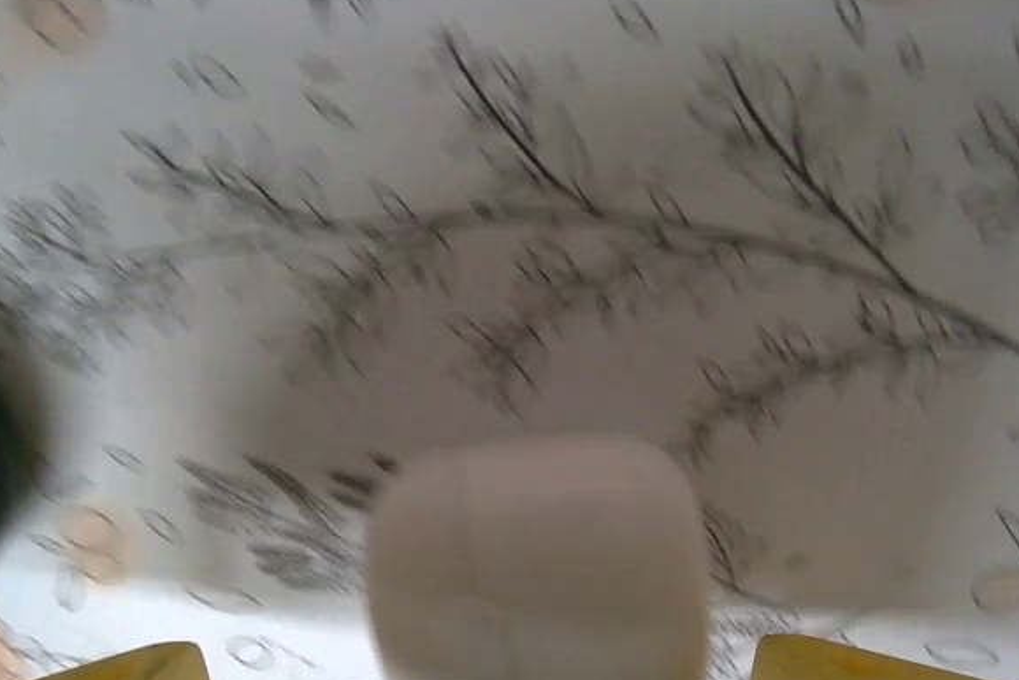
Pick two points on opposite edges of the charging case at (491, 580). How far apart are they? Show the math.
True size ~ 4.5 cm
Opposite edges: (366, 580), (708, 580)
Size in the image = 708 - 366 = 342 px
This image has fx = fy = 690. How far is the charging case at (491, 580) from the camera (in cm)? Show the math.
Depth = focal length * true size / size in the image = 690 * 4.5 / 342 = 9.1 cm
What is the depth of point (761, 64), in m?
0.080
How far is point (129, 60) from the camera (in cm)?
8.3
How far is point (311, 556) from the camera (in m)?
0.106
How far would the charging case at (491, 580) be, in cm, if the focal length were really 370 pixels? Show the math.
Depth = focal length * true size / size in the image = 370 * 4.5 / 342 = 4.9 cm
